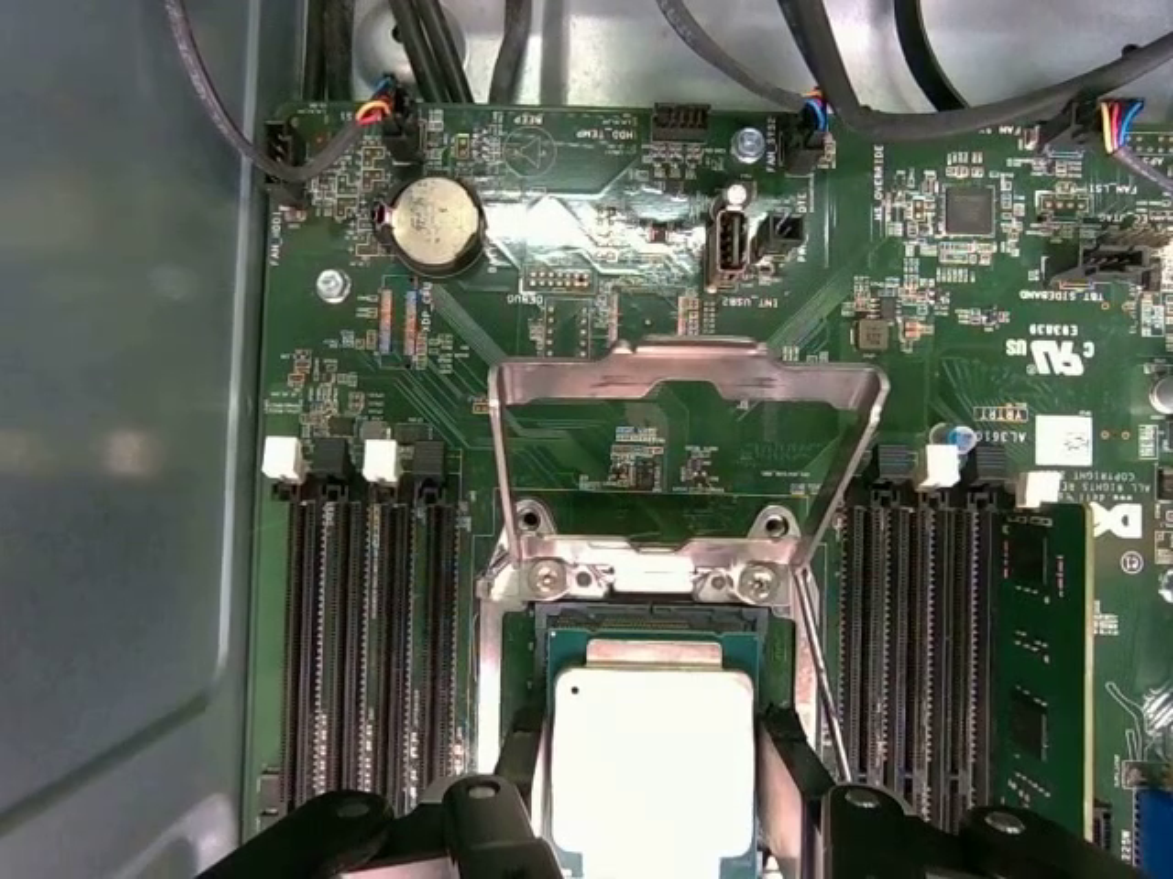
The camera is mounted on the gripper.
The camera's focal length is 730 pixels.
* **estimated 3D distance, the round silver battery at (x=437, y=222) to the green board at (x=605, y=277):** 4 cm
